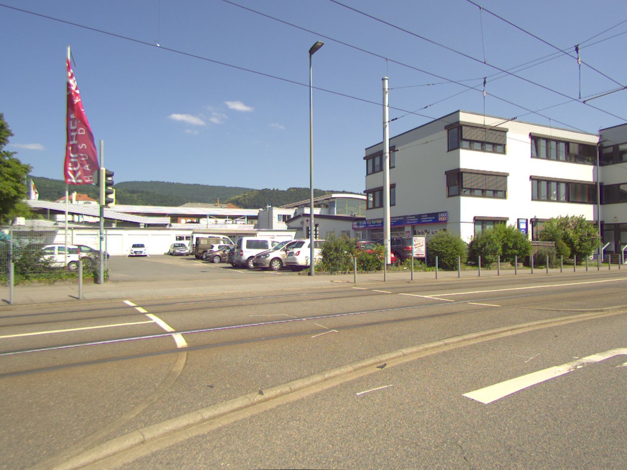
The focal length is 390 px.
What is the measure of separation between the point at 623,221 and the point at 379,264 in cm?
3143

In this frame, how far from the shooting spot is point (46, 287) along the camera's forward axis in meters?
10.5

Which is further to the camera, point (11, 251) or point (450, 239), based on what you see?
point (450, 239)

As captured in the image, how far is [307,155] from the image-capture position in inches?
643

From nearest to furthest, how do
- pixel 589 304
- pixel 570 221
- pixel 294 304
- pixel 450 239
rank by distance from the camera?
1. pixel 294 304
2. pixel 589 304
3. pixel 450 239
4. pixel 570 221

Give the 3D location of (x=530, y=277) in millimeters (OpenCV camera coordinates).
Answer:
(9112, 1715, 16599)

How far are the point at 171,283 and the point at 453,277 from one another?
11.3 m

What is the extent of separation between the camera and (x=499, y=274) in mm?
18407

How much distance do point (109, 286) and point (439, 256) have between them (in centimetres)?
1609

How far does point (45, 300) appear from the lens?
8.81m

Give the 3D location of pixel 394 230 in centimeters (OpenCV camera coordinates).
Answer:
(879, -51, 4249)

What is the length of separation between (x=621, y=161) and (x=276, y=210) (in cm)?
5311

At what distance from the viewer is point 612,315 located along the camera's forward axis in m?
8.46

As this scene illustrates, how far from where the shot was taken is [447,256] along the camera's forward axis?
20.9 metres

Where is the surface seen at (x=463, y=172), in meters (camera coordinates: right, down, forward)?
(11.28, -4.55, 29.73)

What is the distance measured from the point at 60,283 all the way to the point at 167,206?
66.8 metres

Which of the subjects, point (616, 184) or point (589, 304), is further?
point (616, 184)

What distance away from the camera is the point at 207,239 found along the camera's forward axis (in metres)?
34.7

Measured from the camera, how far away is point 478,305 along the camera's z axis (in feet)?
28.8

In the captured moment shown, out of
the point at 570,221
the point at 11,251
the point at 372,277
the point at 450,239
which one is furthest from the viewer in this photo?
the point at 570,221

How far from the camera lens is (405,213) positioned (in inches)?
1371

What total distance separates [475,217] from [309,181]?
19158 millimetres

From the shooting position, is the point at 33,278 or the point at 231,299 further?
the point at 33,278
